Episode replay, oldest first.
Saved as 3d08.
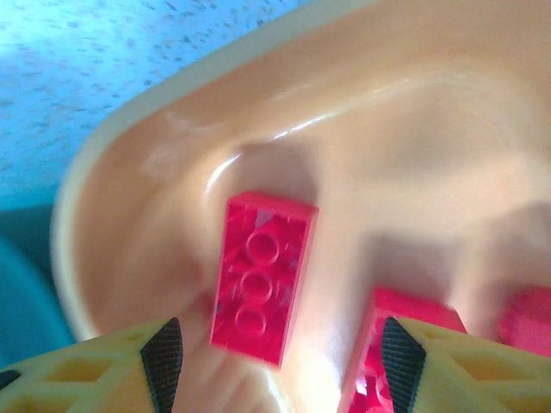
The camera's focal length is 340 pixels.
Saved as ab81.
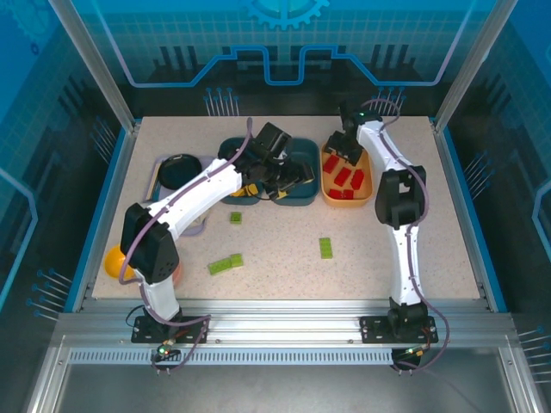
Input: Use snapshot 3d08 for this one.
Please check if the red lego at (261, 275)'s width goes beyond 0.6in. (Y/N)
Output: Y
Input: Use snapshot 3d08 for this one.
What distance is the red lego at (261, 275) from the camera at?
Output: Roughly 5.0in.
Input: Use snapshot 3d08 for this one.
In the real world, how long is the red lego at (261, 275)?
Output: It's about 2.5in long.
